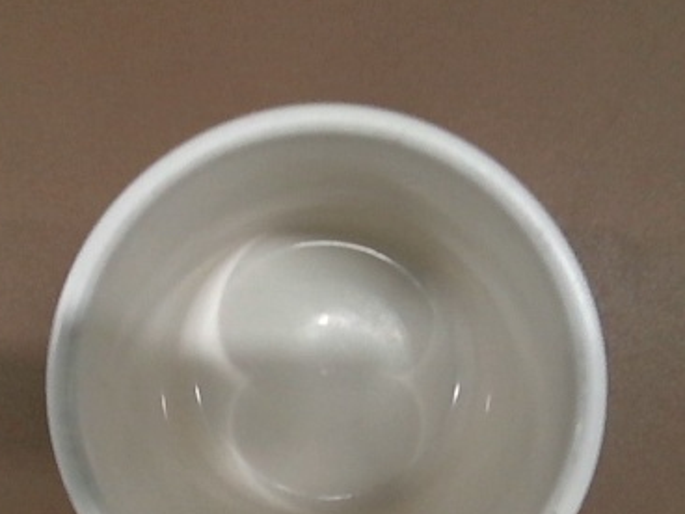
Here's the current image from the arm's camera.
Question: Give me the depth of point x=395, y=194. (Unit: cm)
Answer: 15.7 cm

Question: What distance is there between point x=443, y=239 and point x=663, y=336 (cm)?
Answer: 8.1 cm

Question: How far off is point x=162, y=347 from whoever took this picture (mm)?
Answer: 181 mm

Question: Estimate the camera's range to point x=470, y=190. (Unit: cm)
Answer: 13.9 cm

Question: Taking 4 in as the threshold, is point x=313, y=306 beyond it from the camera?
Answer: Yep

